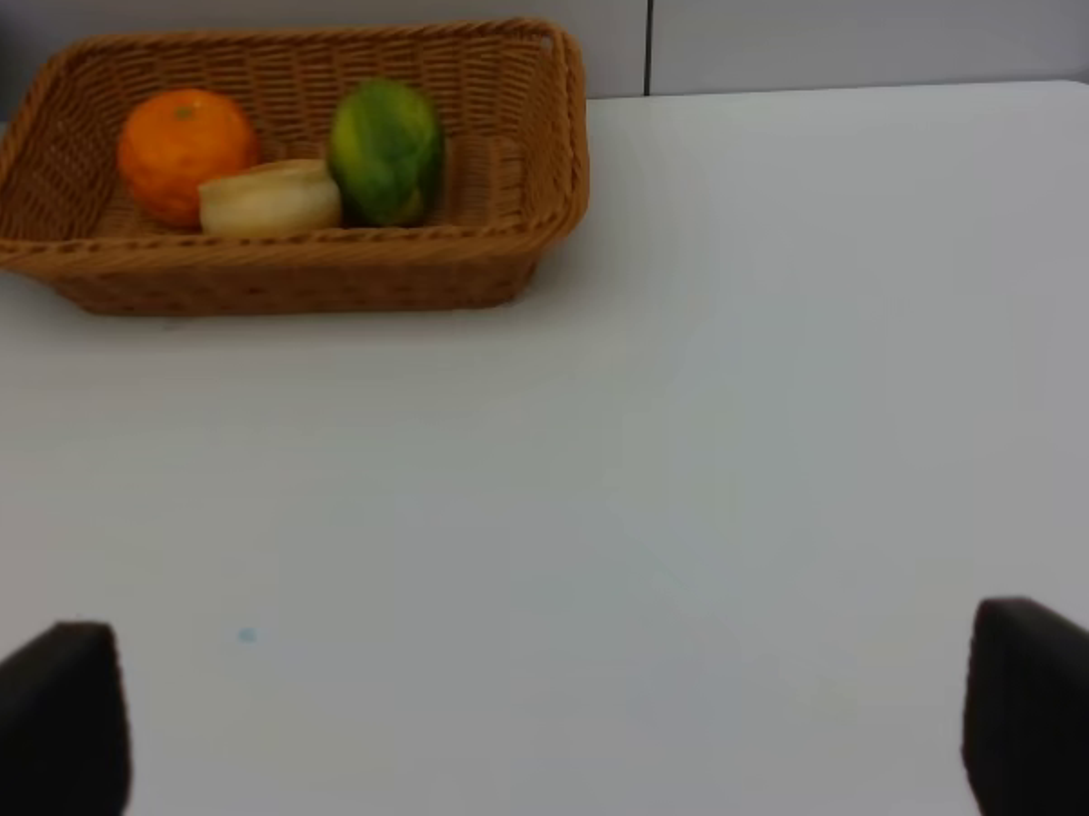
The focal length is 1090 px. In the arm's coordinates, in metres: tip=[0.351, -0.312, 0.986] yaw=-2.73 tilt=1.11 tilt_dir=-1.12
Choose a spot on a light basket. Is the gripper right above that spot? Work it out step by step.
Light basket: at (275, 274)
Where the gripper would land: below the image
Gap right in the image ≈ -0.134 m
Gap up in the image ≈ 0.331 m
Image right, in the arm's axes = (cos(yaw), sin(yaw)) = (cos(-2.73), sin(-2.73)) = (-0.916, -0.400)
Image up, in the arm's axes = (-sin(yaw), cos(yaw)) = (0.400, -0.916)
Move = gap right * image right + gap up * image up = -0.134 * (-0.916, -0.400) + 0.331 * (0.400, -0.916) = (0.255, -0.250) m
Target = tip + move = (0.351, -0.312) + (0.255, -0.250) = (0.606, -0.562) m
Distance to move = sqrt(0.255^2 + (-0.250)^2) = 0.357 m
Lined up (within 0.02 m)? 0.357 >= 0.02, so no
